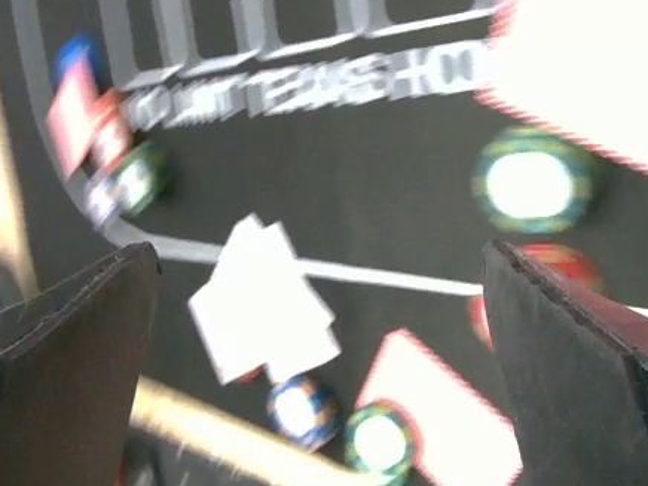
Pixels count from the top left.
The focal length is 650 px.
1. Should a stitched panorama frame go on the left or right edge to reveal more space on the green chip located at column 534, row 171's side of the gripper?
right
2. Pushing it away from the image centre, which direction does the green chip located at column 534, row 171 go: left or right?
right
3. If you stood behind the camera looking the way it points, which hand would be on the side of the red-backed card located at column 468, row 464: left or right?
right
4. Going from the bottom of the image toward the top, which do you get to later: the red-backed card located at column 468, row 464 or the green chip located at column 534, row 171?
the green chip
